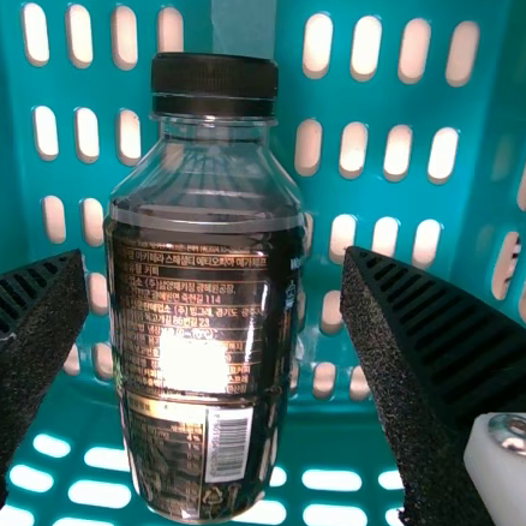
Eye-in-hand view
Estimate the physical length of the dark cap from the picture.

approximately 3.7 centimeters

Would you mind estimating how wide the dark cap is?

approximately 1.6 centimeters

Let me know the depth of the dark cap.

approximately 13.1 centimeters

